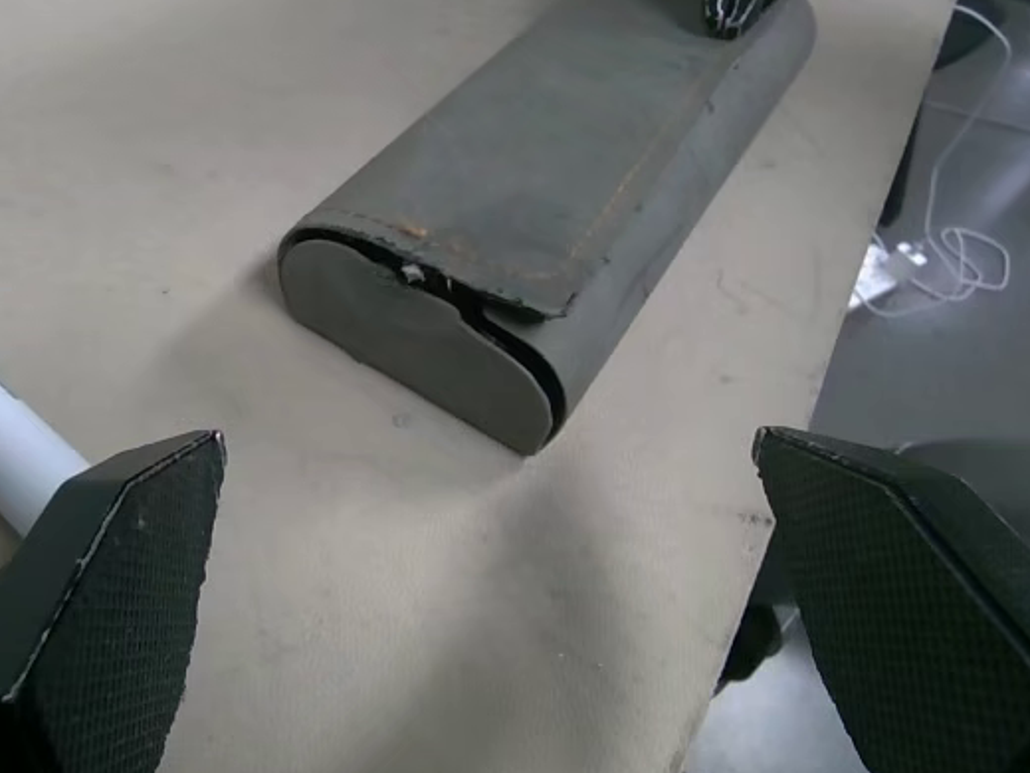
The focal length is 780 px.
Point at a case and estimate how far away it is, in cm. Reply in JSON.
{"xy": [565, 211], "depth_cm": 12.8}
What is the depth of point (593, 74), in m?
0.157
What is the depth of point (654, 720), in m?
0.101
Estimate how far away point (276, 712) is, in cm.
9.4
